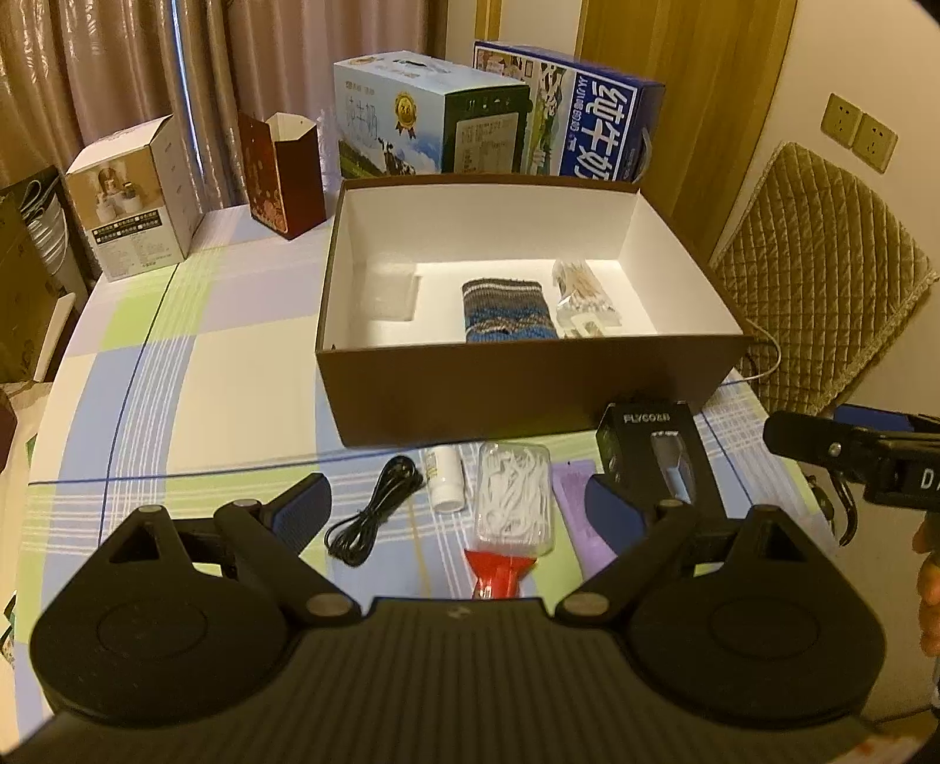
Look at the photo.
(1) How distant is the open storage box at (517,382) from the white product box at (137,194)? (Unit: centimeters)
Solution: 50.5 cm
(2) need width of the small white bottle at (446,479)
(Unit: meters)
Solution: 0.030 m
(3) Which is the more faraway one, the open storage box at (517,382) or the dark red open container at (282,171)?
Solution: the dark red open container
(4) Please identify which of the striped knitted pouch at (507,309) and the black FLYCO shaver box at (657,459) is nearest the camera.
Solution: the black FLYCO shaver box
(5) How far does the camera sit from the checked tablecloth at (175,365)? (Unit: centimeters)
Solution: 39.6 cm
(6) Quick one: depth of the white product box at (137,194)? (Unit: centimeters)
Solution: 40.3 cm
